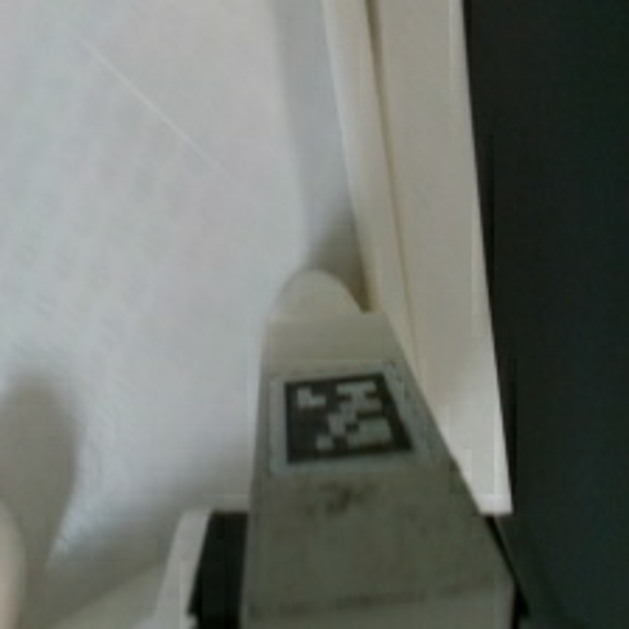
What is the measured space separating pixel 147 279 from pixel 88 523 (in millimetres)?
47

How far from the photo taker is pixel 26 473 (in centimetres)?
13.5

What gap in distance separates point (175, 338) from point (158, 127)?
0.115 ft

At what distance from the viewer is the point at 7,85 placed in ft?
0.407

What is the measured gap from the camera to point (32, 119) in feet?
0.411

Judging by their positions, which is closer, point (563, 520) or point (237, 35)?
point (237, 35)

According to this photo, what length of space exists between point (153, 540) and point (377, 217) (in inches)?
3.56

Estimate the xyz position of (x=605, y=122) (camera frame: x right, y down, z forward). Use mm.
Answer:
(92, -34, 142)

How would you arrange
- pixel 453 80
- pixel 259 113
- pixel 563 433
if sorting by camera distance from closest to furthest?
pixel 453 80
pixel 259 113
pixel 563 433

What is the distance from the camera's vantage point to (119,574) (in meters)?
0.140

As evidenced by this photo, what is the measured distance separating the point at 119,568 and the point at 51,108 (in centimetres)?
8.0

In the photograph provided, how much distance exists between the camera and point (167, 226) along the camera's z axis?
13.2cm

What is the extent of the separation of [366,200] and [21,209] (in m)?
0.099

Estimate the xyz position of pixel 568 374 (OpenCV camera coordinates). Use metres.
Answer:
(0.085, 0.012, 0.151)

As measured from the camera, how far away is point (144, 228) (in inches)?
5.16

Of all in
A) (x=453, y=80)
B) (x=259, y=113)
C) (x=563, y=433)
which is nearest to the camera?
(x=453, y=80)

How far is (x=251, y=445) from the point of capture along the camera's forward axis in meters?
0.139

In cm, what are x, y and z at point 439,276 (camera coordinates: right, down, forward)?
(3.1, -0.5, 11.4)

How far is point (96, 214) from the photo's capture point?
13.0 centimetres

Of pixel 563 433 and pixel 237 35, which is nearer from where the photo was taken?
pixel 237 35

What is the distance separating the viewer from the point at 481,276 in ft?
0.376

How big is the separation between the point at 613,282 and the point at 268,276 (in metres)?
0.115
